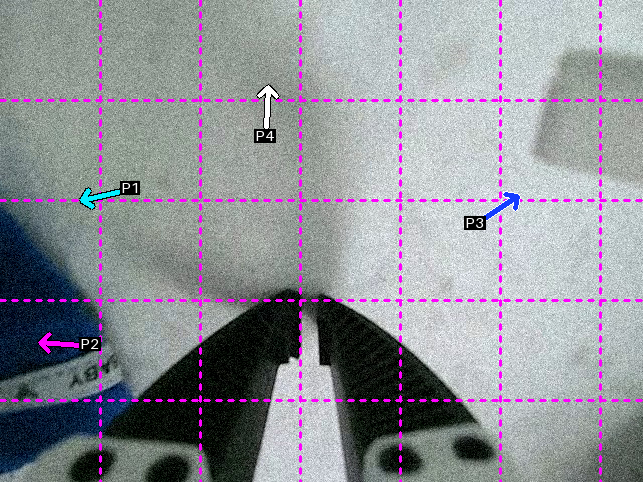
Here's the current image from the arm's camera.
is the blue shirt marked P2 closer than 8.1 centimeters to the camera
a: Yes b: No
b
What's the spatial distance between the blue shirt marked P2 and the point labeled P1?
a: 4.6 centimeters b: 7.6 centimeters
a
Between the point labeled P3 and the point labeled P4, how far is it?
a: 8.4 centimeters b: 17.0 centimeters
a
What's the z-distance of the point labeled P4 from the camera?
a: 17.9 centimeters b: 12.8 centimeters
b
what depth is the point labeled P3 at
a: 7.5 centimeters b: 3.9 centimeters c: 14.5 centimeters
c
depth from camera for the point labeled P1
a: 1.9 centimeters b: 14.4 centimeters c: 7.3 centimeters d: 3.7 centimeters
b
